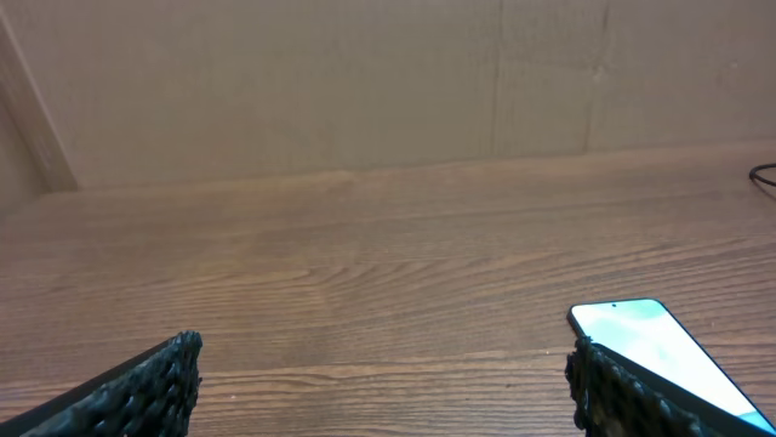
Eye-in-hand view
Prompt: depth of the phone located at [634, 325]
Response: The phone located at [634, 325] has a depth from the camera of 29.7 centimeters.

Prompt: Is the phone located at [634, 325] on the gripper's right or left side?
Response: Compared with the jaws, the phone located at [634, 325] is off to the right.

